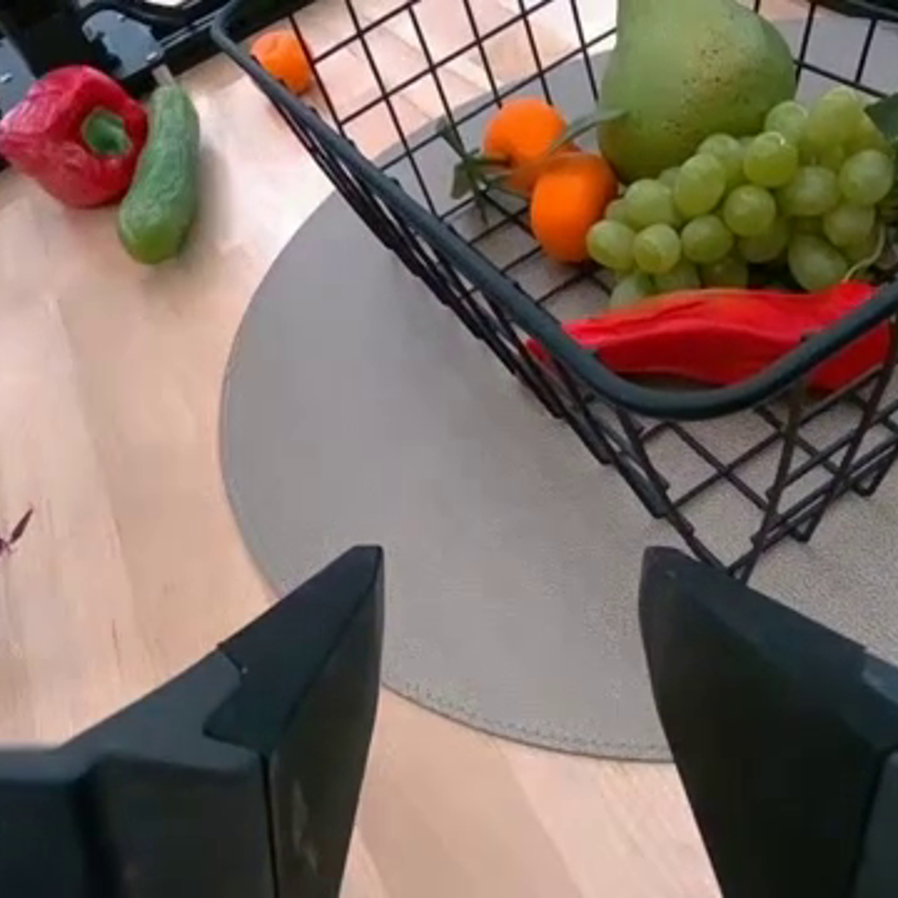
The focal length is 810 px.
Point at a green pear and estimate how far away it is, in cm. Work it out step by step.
Location: (692, 73)
Edge pixels: (599, 91), (794, 91)
Size in the image = 794 - 599 = 195 px
Physical size: about 7.5 cm
Depth = focal length * physical size / size in the image = 810 * 7.5 / 195 = 31.2 cm
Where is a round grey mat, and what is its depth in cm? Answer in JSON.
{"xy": [390, 475], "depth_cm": 31.4}
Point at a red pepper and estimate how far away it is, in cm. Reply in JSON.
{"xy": [73, 133], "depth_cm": 48.6}
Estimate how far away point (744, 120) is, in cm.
30.5
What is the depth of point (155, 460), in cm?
35.9
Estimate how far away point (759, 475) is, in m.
0.269
